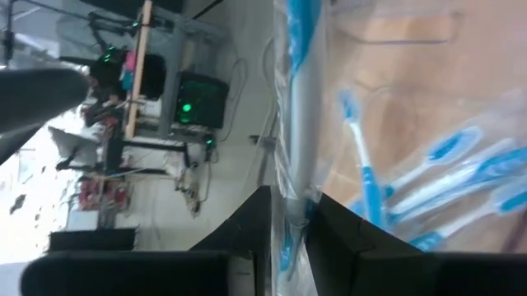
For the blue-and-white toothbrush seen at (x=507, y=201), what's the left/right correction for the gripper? From here, 114 mm to the right.
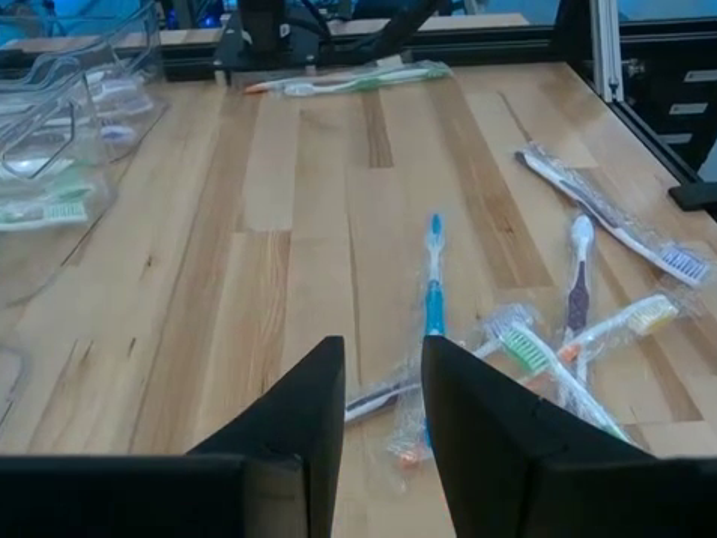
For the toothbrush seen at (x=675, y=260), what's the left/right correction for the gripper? From here, 206 mm to the right.
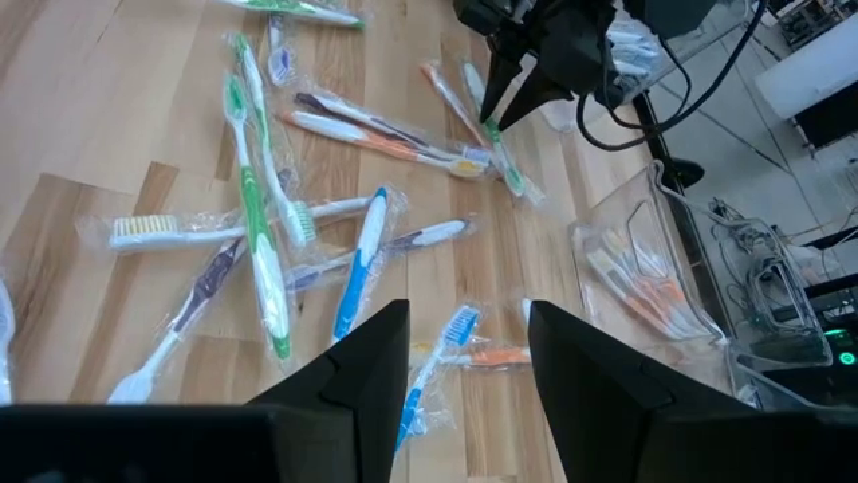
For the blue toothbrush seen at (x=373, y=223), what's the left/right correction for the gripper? From here, 49 mm to the left.
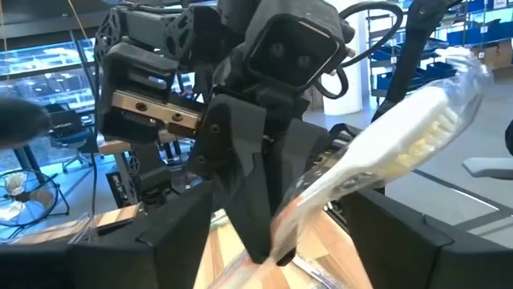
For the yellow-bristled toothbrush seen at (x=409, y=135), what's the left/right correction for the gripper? From here, 36 mm to the right.
